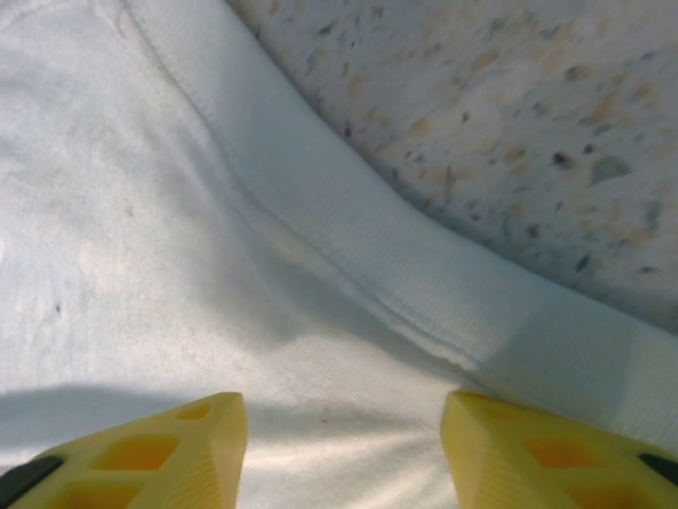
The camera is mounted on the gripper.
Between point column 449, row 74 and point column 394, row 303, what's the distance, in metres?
0.044 metres or so.
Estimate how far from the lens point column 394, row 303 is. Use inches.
Roughly 3.3 inches.
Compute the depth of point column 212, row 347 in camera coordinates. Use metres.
About 0.114 metres.
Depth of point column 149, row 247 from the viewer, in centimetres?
Maybe 11.7 centimetres.
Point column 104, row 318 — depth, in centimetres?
Roughly 13.3 centimetres.
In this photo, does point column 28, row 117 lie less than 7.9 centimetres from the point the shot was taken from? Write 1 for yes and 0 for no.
0
